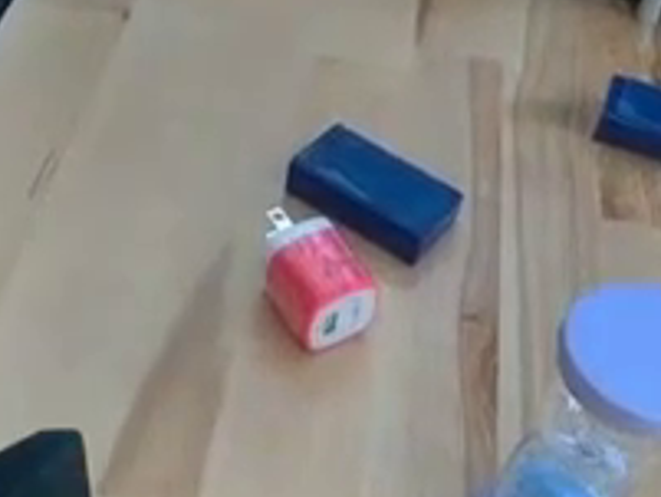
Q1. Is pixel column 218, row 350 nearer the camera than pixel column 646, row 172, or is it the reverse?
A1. Pixel column 218, row 350.

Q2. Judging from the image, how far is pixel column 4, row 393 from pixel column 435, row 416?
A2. 0.144 m.

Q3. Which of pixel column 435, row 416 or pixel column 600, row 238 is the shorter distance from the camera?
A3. Pixel column 435, row 416.

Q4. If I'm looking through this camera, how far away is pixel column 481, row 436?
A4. 0.361 m.

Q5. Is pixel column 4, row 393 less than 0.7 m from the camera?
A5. Yep.

